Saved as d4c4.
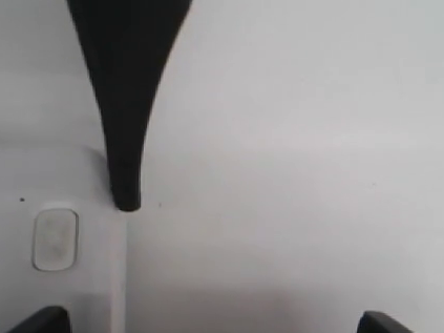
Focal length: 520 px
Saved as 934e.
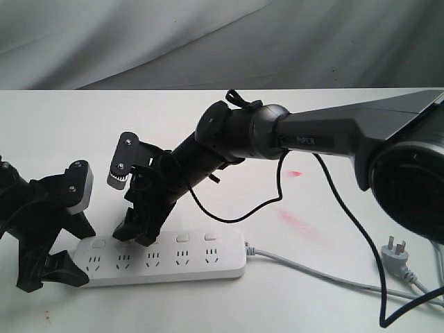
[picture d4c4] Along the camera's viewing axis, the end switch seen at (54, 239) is 0.129 metres out.
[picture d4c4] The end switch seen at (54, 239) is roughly 0.011 metres across.
